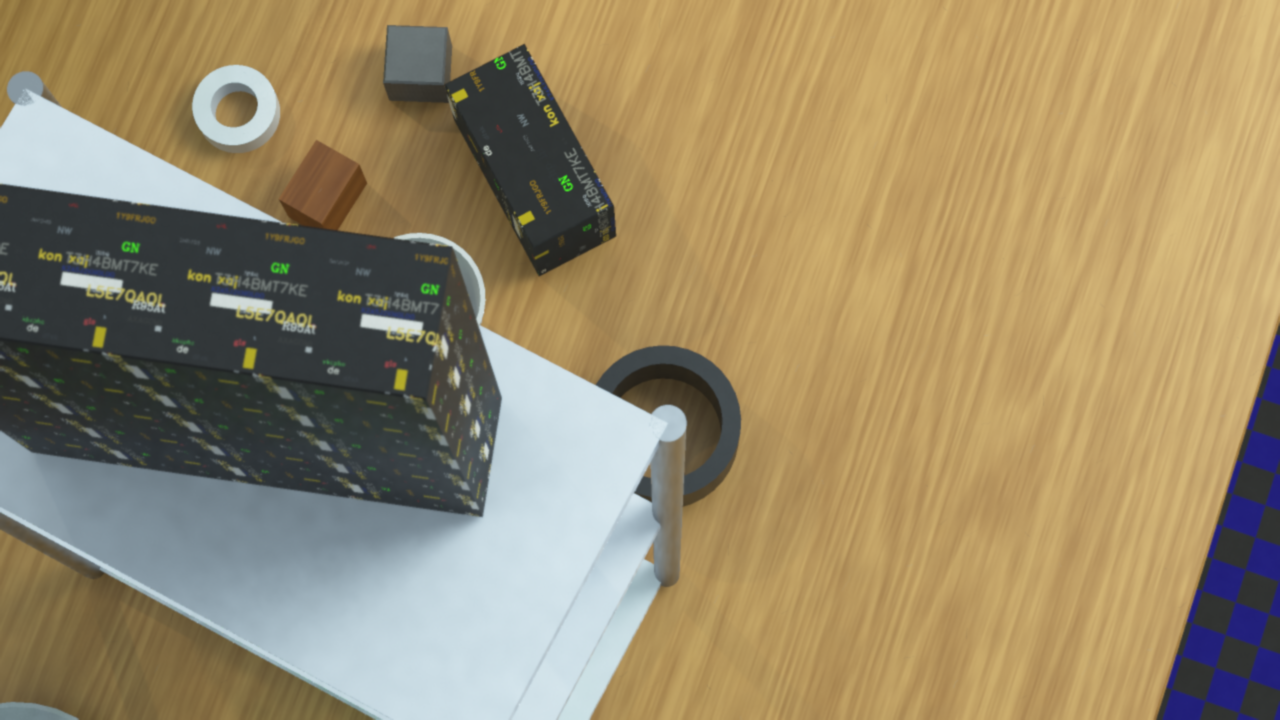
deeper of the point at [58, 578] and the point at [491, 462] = The point at [58, 578]
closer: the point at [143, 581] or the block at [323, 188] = The point at [143, 581]
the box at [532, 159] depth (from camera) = 1.61 metres
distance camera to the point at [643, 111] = 1.70 metres
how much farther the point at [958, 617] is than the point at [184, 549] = 0.52 metres
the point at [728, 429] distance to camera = 1.60 metres
